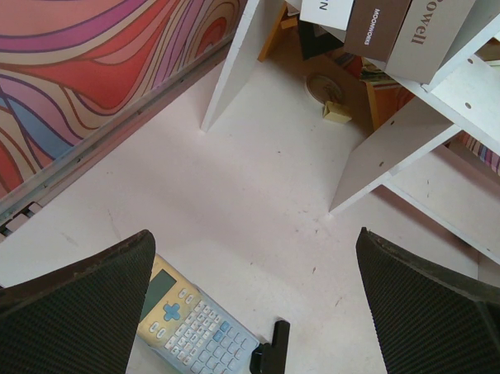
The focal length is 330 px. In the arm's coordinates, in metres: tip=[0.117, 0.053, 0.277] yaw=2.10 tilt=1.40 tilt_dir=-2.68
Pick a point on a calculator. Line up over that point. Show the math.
Calculator: pixel (189, 330)
Where the gripper would land: (169, 318)
Gap right in the image ~ 0.024 m
Gap up in the image ~ -0.012 m
Image right, in the arm's axes = (cos(yaw), sin(yaw)) = (cos(2.10), sin(2.10)) = (-0.505, 0.863)
Image up, in the arm's axes = (-sin(yaw), cos(yaw)) = (-0.863, -0.505)
Move = gap right * image right + gap up * image up = 0.024 * (-0.505, 0.863) + (-0.012) * (-0.863, -0.505) = (-0.002, 0.027) m
Goal = tip + move = (0.117, 0.053) + (-0.002, 0.027) = (0.115, 0.080) m
Distance to move = sqrt((-0.002)**2 + 0.027**2) = 0.027 m
Lined up before the move (within 0.02 m)? 0.027 >= 0.02, so no
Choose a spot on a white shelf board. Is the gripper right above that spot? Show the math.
White shelf board: pixel (443, 186)
Where the gripper would land: (169, 318)
Gap right in the image ~ 0.353 m
Gap up in the image ~ 0.186 m
Image right, in the arm's axes = (cos(yaw), sin(yaw)) = (cos(2.10), sin(2.10)) = (-0.505, 0.863)
Image up, in the arm's axes = (-sin(yaw), cos(yaw)) = (-0.863, -0.505)
Move = gap right * image right + gap up * image up = 0.353 * (-0.505, 0.863) + 0.186 * (-0.863, -0.505) = (-0.339, 0.211) m
Goal = tip + move = (0.117, 0.053) + (-0.339, 0.211) = (-0.222, 0.264) m
Distance to move = sqrt((-0.339)**2 + 0.211**2) = 0.399 m
Lined up (within 0.02 m)? 0.399 >= 0.02, so no
